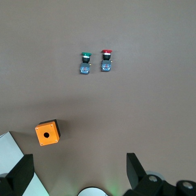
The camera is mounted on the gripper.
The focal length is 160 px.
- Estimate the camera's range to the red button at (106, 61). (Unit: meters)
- 0.598 m
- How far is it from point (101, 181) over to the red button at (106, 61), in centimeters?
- 53.2 cm
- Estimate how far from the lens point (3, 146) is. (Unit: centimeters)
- 58.0 cm
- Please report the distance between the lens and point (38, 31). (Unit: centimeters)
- 59.2 cm
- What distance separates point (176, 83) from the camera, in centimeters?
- 65.1 cm
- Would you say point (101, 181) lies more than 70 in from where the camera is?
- No
